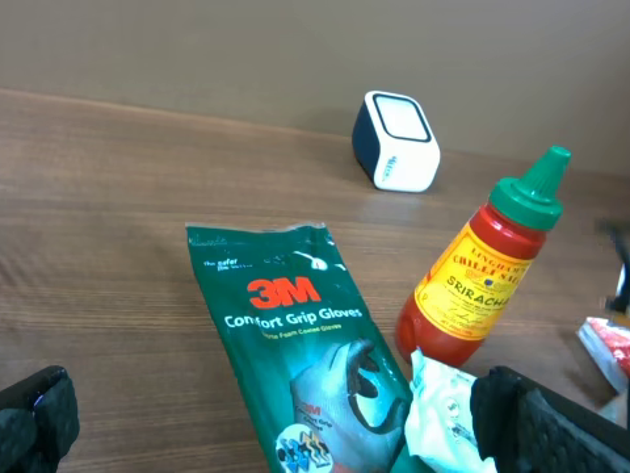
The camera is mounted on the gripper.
- Nearer to camera: the spot at (226, 84), or the spot at (16, 197)?
= spot at (16, 197)
- Nearer to camera: the spot at (607, 41), or the spot at (206, 439)?
= spot at (206, 439)
